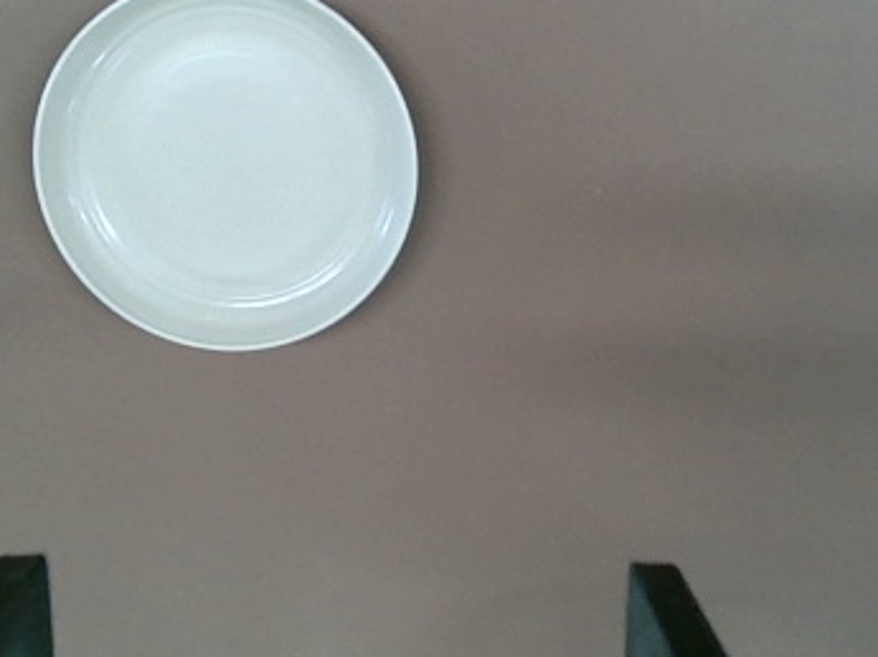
Counting only the direction the gripper points, the beige plate seen at (227, 158) is ahead of the jaw tips by 37.3 cm.
To line the gripper up with the beige plate seen at (227, 158), it needs to move 8.5 cm to the left.
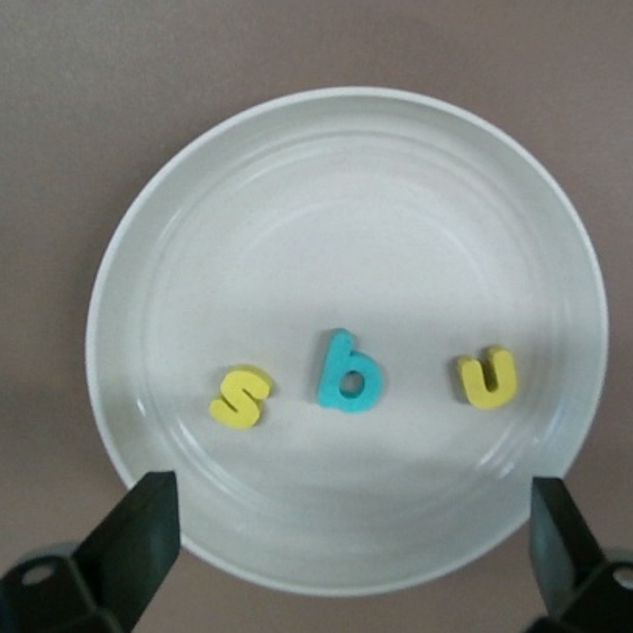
Counting only the direction the gripper points, the beige plate seen at (208, 203) is ahead of the jaw tips by 7.3 cm.
To line the gripper up with the beige plate seen at (208, 203), it needs to move 6.0 cm to the left.
